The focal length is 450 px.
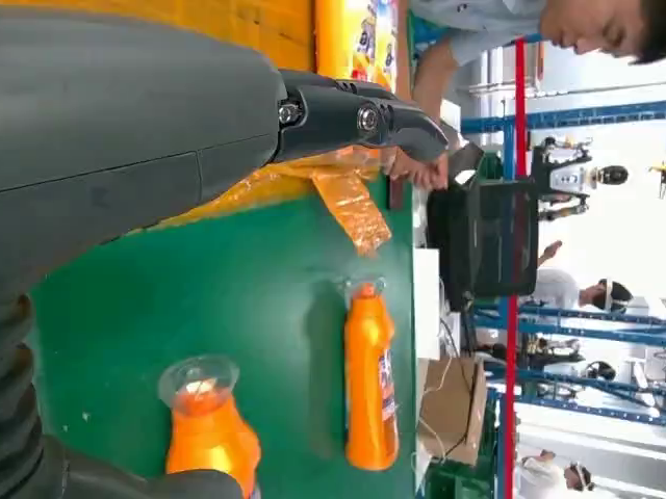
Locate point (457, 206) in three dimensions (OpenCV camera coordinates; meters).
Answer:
(0.301, -0.105, 1.081)

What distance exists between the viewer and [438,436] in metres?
1.07

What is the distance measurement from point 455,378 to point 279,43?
0.89m

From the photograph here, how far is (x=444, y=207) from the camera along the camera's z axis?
42.95 inches

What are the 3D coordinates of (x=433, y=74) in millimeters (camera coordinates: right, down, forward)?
(229, -400, 1016)

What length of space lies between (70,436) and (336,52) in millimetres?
470

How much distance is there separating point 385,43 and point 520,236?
138.4cm

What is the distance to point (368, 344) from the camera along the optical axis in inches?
25.43

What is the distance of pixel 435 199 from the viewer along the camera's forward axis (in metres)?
1.09

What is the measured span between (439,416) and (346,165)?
749 millimetres

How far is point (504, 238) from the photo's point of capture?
5.886ft

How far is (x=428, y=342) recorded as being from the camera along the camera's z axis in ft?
3.46

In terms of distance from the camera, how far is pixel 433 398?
1096mm

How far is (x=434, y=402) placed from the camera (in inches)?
43.05

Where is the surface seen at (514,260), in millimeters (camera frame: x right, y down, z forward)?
(732, 44, 1793)

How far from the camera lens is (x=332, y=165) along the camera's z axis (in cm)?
59.4
